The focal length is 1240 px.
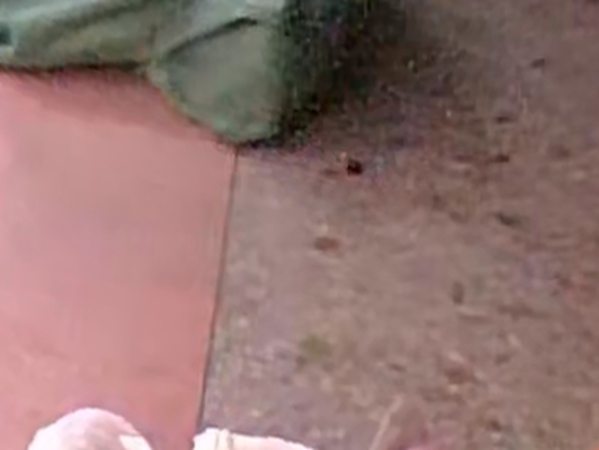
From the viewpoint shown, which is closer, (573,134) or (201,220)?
(201,220)

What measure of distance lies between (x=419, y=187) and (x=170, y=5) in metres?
0.376

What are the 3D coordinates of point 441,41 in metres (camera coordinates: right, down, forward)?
(0.172, -0.224, 1.534)

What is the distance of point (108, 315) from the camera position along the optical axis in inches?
53.42

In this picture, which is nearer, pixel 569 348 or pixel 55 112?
pixel 569 348

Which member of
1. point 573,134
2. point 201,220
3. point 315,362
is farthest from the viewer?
point 573,134

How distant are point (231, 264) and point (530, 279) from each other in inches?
13.92

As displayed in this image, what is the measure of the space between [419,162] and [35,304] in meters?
0.510

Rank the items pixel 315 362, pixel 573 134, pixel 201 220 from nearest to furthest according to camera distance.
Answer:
pixel 315 362 < pixel 201 220 < pixel 573 134

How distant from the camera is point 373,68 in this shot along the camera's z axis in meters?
1.584

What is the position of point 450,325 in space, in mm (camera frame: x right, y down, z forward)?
(161, 107, 1343)

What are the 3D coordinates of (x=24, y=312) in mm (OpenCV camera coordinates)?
(-312, 100, 1383)

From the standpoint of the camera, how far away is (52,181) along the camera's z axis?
1.512m

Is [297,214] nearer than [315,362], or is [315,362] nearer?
[315,362]

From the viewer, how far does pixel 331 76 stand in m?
1.545

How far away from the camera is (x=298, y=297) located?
1334 millimetres

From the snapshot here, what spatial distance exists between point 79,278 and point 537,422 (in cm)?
52.8

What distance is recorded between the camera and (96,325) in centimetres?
135.0

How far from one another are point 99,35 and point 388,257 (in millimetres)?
479

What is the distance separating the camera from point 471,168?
1.551m

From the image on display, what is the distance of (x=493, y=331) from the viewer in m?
1.355

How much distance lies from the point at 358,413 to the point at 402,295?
0.163 meters

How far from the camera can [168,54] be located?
5.089 ft
